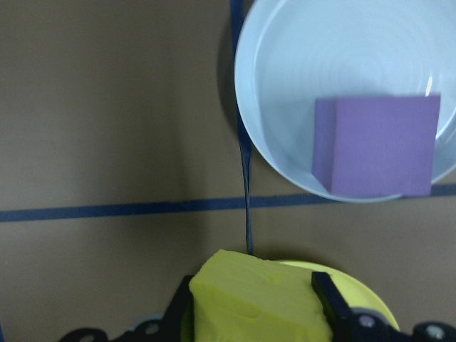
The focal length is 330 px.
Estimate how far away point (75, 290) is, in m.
0.297
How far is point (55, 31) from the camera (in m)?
0.259
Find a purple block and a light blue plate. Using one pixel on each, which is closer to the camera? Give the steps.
Purple block: at (377, 146), depth: about 19.7 cm
Light blue plate: at (285, 72), depth: about 25.1 cm
Comparison: 19.7 < 25.1
Answer: purple block
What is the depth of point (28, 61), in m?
0.265
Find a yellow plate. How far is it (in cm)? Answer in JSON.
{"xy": [370, 298], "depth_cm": 27.1}
